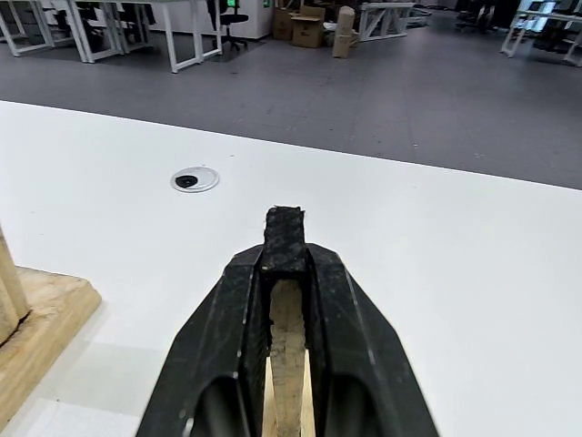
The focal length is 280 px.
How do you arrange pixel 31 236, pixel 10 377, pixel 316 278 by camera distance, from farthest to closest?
pixel 31 236, pixel 10 377, pixel 316 278

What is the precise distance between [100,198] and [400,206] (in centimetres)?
31.5

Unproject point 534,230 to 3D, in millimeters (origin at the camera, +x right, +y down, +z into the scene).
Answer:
(247, -5, 277)

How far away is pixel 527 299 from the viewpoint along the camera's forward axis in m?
0.220

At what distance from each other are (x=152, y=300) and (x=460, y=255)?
26.1 cm

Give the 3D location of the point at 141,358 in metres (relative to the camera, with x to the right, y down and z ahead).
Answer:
(-0.092, 0.077, 0.174)

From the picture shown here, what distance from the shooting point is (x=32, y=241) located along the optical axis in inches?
9.42

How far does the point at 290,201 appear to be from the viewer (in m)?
0.296

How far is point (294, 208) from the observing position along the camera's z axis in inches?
4.00

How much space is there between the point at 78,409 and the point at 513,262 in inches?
13.36

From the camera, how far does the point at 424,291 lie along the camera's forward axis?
22.1 centimetres

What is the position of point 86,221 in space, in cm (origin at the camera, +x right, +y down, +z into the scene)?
(-19.0, -1.3, 26.1)

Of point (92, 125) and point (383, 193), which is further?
point (92, 125)

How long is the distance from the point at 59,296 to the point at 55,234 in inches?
4.04

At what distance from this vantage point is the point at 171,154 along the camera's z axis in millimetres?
353

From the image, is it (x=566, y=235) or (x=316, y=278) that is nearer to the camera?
(x=316, y=278)

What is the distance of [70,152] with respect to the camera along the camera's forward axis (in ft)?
1.145

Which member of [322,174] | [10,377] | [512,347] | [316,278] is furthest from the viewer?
[322,174]

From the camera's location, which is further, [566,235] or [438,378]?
[566,235]

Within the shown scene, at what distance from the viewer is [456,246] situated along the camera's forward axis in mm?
258

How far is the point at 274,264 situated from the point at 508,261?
0.868ft

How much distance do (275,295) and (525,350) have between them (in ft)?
0.698

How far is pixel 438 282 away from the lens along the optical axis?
228 mm
